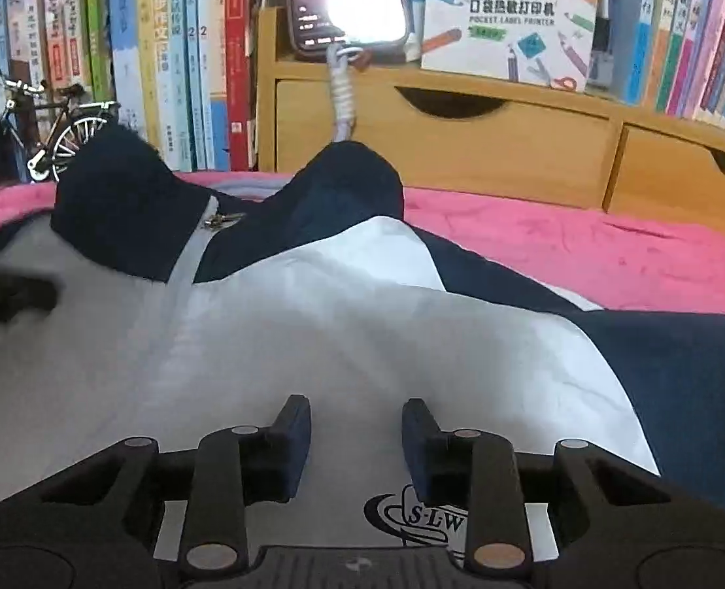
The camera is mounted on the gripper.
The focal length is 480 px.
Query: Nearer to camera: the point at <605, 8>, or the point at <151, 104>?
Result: point at <605, 8>
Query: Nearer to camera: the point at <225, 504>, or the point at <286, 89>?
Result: point at <225, 504>
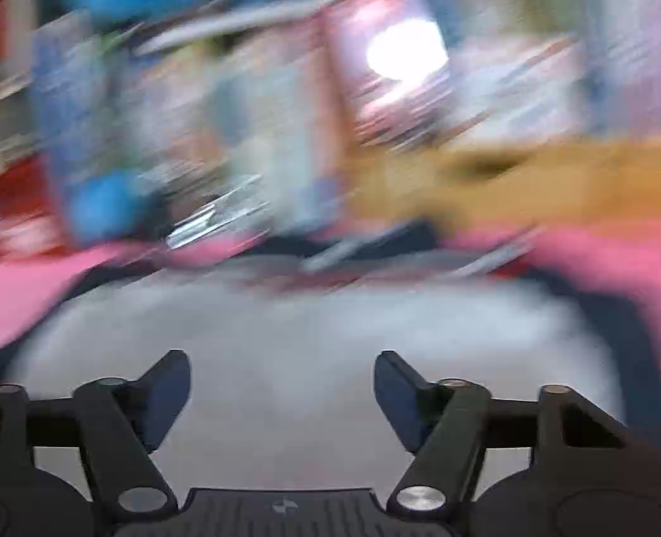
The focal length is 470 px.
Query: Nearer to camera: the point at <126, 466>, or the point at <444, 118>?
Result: point at <126, 466>
